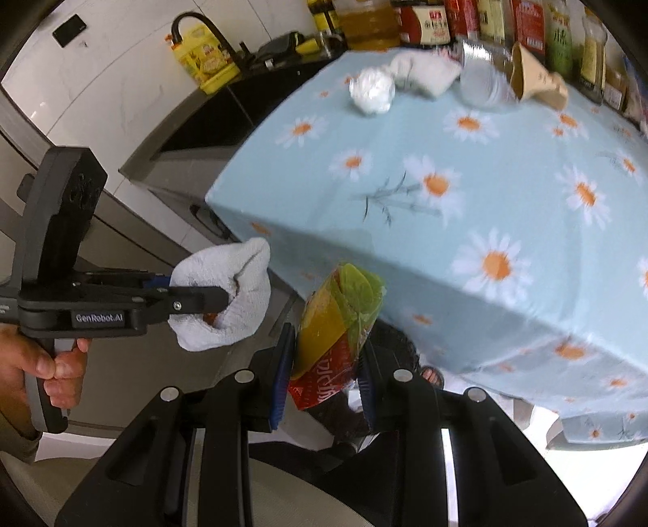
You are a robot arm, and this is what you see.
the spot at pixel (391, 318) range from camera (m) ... 0.36
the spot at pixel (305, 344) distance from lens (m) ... 0.10
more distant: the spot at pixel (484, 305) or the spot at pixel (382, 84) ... spot at pixel (382, 84)
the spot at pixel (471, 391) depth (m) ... 0.06
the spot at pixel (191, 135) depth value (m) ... 0.55
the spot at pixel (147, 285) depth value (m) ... 0.16
